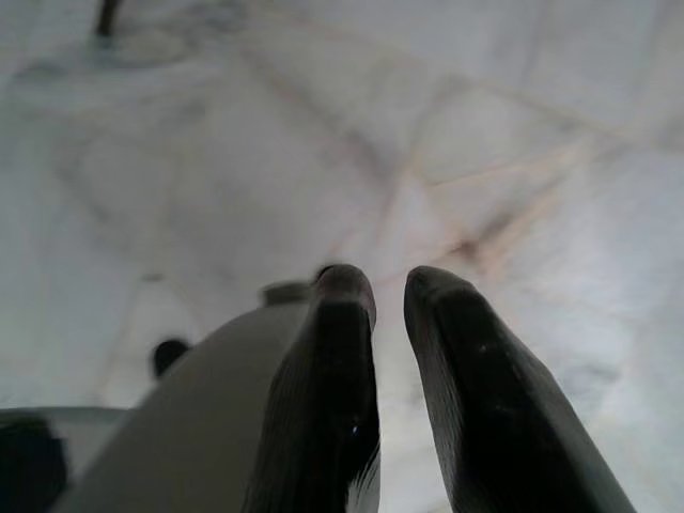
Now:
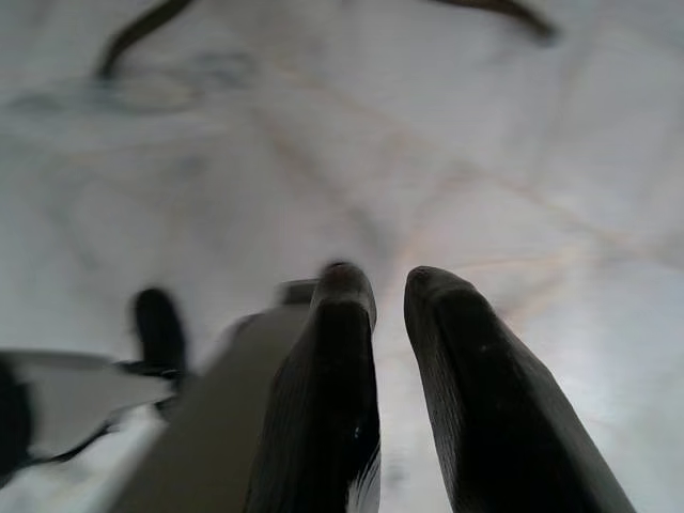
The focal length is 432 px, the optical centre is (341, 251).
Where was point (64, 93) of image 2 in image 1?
[65, 57]
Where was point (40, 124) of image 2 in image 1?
[43, 89]
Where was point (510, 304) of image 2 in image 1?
[514, 208]
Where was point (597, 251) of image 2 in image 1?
[596, 149]
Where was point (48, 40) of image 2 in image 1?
[46, 7]
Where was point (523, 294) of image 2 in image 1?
[524, 197]
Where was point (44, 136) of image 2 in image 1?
[47, 100]
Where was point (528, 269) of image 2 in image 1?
[527, 172]
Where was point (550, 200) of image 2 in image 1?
[544, 102]
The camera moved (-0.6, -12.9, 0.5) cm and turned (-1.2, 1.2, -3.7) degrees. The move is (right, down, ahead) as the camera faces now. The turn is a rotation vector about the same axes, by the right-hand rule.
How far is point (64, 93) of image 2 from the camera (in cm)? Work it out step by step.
In image 1: (65, 57)
Lens distortion: small
Corrected for the turn = (65, 57) rotated by (1.2, -1.2, 3.7) degrees = (63, 25)
Parallax in y = 25 - 93 = -68 px
Pixels from centre = 25 - 251 = -226 px
Depth = (focal length × move down - pixels from centre × move ahead) / parallax = (432 × (-12.9) - (-226) × 0.5) / (-68) = (-5572.8 - (-113)) / (-68) = -5459.8 / (-68) = 80.3 cm
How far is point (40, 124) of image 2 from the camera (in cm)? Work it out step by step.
In image 1: (43, 89)
Lens distortion: small
Corrected for the turn = (43, 89) rotated by (1.2, -1.2, 3.7) degrees = (38, 56)
Parallax in y = 56 - 124 = -68 px
Pixels from centre = 56 - 251 = -195 px
Depth = (focal length × move down - pixels from centre × move ahead) / parallax = (432 × (-12.9) - (-195) × 0.5) / (-68) = (-5572.8 - (-97.5)) / (-68) = -5475.3 / (-68) = 80.5 cm
